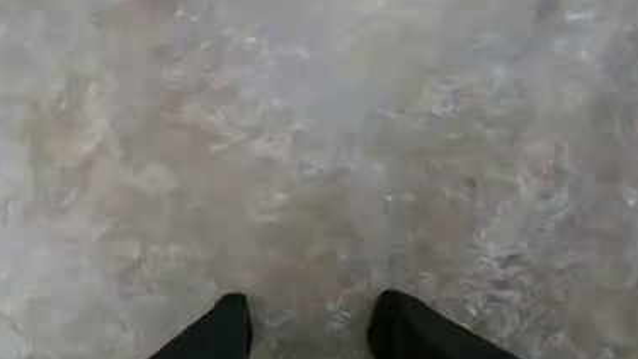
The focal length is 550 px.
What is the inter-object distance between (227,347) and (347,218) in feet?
0.12

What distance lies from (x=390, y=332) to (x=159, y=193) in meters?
0.05

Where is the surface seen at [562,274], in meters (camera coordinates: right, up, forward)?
(0.045, -0.018, 0.104)

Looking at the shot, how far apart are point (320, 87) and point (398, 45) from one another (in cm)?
1.6

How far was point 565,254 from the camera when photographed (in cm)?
10.4

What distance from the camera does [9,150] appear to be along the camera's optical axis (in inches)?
4.17

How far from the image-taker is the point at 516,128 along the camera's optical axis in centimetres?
10.6

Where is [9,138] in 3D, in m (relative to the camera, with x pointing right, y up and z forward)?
(-0.062, 0.008, 0.106)

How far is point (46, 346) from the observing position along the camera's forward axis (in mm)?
104

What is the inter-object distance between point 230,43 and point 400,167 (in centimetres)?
4.0

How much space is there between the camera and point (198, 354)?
0.245ft

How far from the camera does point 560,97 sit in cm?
10.6

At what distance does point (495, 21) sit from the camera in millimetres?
107

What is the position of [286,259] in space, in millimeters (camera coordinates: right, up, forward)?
(-6, -15, 105)

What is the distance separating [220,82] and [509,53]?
0.05 metres

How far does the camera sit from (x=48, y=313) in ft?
0.34

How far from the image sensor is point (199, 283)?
10.4 cm

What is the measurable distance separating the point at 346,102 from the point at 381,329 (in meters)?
0.04
